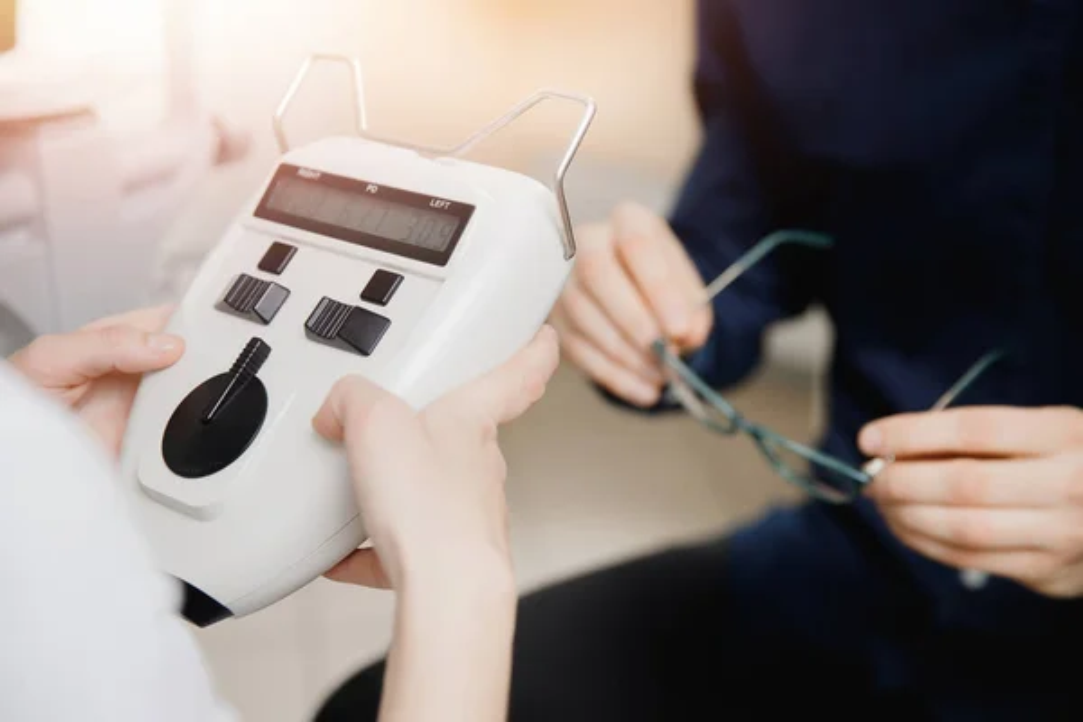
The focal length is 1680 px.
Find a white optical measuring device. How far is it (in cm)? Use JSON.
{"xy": [323, 322], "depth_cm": 59.1}
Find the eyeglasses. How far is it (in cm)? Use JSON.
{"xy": [769, 441], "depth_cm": 74.4}
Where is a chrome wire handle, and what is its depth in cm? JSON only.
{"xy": [452, 148], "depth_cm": 62.8}
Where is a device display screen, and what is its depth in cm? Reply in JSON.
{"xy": [367, 213], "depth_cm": 61.2}
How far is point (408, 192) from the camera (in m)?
0.607
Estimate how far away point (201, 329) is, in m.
0.616
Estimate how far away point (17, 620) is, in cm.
45.3
